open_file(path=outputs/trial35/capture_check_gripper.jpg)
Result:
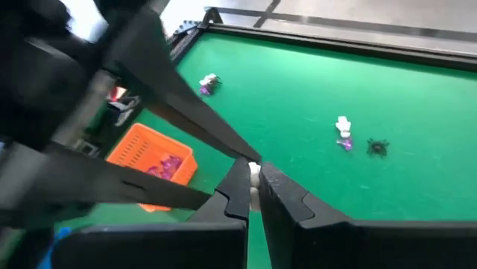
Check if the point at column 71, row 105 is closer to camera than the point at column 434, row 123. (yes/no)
Yes
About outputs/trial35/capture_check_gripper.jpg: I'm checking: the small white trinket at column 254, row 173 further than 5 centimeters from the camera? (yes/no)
Yes
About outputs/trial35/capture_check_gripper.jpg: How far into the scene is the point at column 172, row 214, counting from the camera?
40.5 centimeters
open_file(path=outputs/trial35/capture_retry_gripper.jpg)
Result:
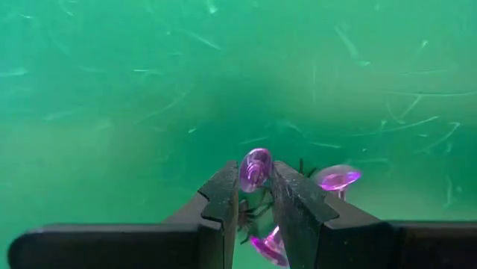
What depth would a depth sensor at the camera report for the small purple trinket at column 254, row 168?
12.4 centimeters
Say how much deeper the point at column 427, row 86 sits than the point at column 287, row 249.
3.1 centimeters
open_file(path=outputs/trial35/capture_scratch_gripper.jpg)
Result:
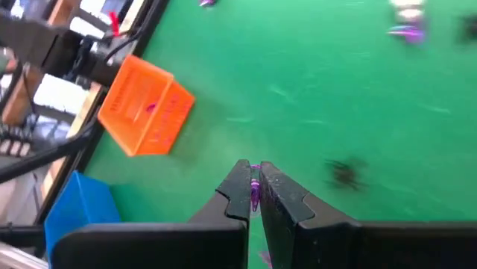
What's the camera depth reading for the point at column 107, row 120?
38.0 centimeters
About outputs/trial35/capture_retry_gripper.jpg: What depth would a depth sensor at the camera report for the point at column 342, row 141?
12.2 centimeters
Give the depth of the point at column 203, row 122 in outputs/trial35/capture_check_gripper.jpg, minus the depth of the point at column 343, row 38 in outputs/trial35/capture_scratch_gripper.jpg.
-12.5 centimeters
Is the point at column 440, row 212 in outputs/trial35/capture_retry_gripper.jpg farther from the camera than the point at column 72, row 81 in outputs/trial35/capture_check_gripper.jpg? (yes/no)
Yes
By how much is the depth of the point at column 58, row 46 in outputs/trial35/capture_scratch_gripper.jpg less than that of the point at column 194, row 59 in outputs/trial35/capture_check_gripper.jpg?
21.9 centimeters
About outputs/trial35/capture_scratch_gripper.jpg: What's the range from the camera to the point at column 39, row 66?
38.1 centimeters
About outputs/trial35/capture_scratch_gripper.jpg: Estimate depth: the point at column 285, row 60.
27.0 centimeters
